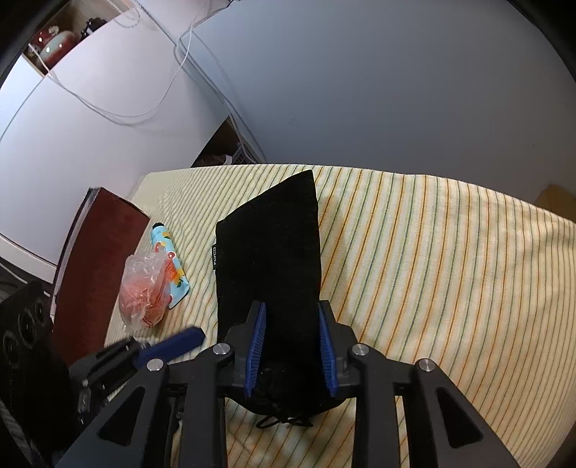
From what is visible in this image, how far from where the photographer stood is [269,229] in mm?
134

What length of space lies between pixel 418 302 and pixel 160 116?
586mm

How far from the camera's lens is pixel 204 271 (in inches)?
7.54

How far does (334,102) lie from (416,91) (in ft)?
0.644

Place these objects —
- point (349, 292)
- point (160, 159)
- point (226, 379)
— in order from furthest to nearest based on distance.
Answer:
1. point (160, 159)
2. point (349, 292)
3. point (226, 379)

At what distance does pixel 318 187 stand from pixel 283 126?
504 millimetres

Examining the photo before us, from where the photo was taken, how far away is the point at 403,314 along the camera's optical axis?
4.50 inches

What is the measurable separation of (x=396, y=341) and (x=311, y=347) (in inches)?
2.06

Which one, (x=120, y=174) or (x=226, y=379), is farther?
(x=120, y=174)

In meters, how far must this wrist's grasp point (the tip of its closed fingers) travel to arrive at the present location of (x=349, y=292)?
0.038

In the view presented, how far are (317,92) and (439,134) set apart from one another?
30.3cm

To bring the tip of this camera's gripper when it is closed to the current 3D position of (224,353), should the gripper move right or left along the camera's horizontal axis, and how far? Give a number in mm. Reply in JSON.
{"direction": "left", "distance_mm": 24}

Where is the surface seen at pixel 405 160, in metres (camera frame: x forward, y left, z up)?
(0.505, -0.316, 0.235)

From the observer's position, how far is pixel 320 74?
0.372 meters

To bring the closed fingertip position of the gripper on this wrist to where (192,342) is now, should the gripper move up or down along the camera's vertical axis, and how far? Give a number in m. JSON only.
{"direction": "down", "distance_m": 0.025}

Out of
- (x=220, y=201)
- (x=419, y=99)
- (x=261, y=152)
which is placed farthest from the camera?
(x=261, y=152)

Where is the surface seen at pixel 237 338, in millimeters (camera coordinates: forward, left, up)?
(82, 21, -37)

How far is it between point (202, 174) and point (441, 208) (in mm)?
263

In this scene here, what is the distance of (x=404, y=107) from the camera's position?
362 mm

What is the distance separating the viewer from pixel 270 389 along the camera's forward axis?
8.6cm

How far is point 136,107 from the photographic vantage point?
1.091 ft

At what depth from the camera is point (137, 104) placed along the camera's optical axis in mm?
330

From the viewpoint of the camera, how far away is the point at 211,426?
4.0 centimetres

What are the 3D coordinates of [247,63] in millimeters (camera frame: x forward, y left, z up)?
(389, 99, 442)

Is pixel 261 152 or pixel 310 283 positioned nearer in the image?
pixel 310 283

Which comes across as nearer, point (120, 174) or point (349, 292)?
point (349, 292)

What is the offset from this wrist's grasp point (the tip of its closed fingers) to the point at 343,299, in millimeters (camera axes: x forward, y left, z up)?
(5, -34, 4)
